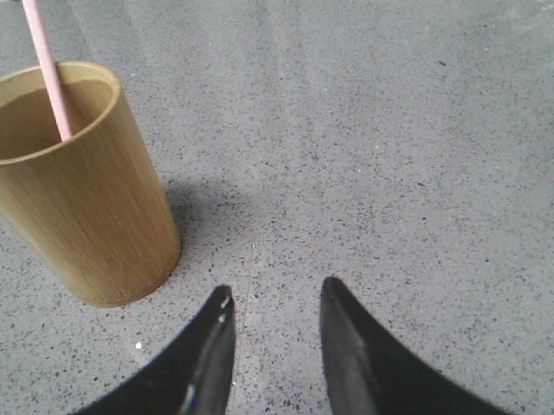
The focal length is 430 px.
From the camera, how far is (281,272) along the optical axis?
283mm

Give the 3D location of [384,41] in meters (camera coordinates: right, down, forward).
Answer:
(0.120, -0.171, 0.468)

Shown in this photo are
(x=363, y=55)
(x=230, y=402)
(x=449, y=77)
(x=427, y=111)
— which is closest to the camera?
(x=230, y=402)

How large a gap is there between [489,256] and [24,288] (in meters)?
0.309

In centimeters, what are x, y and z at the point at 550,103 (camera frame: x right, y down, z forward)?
(24.2, -8.3, 37.8)

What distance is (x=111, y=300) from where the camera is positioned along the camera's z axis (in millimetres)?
267

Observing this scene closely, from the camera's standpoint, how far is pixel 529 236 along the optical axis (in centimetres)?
28.7

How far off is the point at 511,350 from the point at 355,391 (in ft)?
0.690

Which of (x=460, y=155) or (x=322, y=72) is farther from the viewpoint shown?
(x=322, y=72)

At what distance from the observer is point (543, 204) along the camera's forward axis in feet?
1.000

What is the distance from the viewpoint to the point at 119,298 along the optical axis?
267 millimetres

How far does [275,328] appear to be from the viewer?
0.257 meters

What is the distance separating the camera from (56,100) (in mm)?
230

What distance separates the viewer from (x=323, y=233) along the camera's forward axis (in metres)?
0.301

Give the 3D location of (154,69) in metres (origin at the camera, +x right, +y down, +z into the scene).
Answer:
(-0.129, -0.138, 0.462)

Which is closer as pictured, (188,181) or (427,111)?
(188,181)

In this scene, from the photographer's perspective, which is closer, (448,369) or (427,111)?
(448,369)

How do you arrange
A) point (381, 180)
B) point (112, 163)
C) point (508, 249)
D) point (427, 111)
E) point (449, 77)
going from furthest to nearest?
1. point (449, 77)
2. point (427, 111)
3. point (381, 180)
4. point (508, 249)
5. point (112, 163)

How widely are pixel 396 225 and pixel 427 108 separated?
0.457 feet

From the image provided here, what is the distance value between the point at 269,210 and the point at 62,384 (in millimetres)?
169

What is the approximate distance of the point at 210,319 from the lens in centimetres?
9.2

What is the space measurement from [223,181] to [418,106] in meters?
0.190

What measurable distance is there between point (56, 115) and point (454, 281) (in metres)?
0.253
